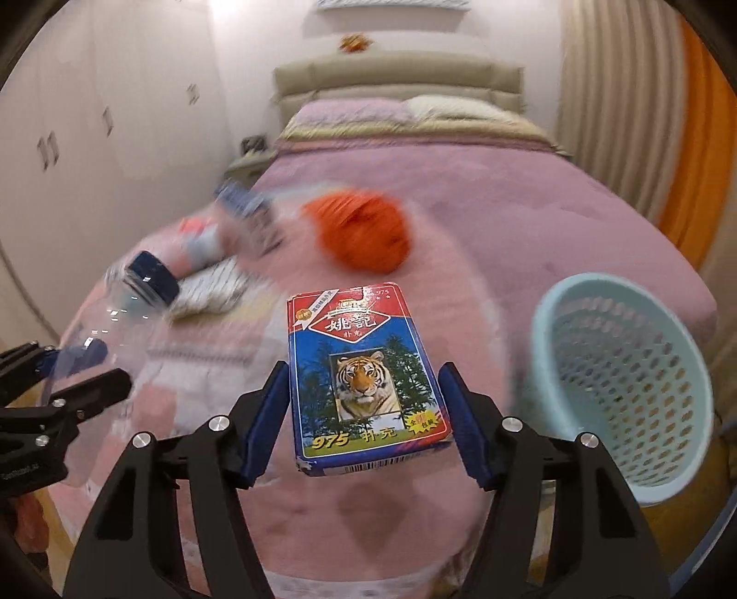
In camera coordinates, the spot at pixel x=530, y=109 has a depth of 1665 millimeters.
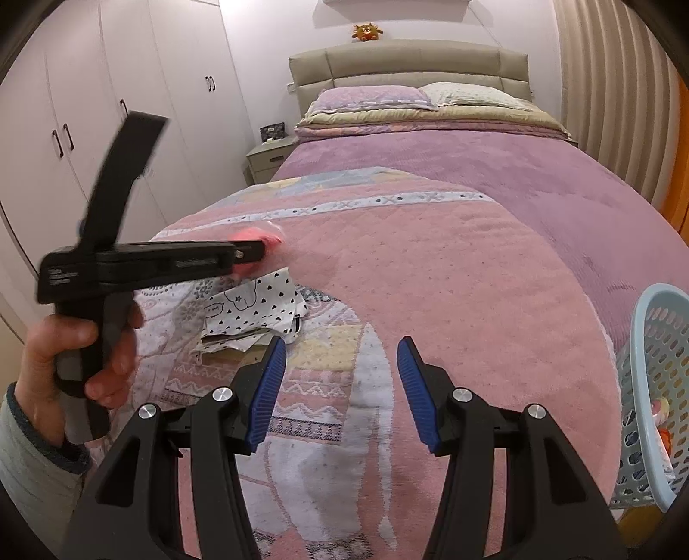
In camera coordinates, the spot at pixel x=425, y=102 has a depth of 1174 millimeters.
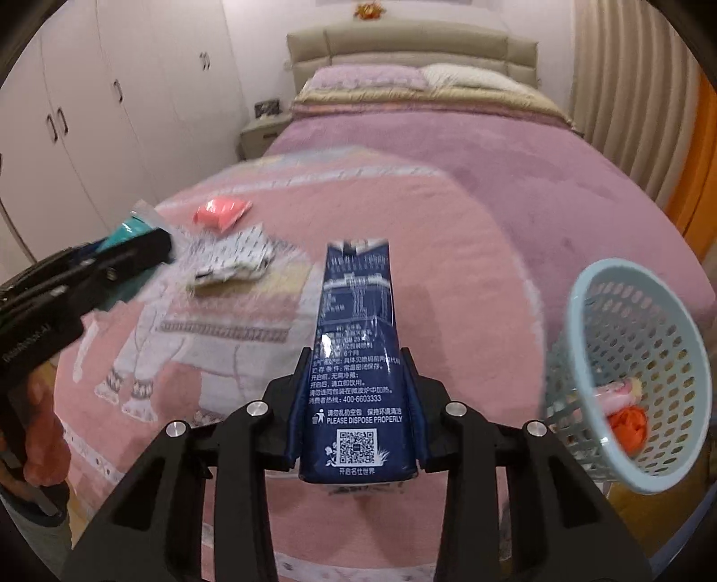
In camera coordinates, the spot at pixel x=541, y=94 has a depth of 1223 millimeters.
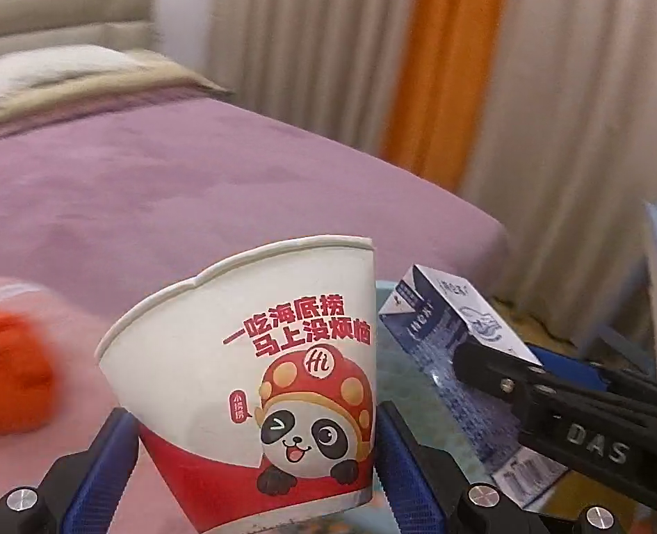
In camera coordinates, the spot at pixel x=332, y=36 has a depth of 1773 millimeters.
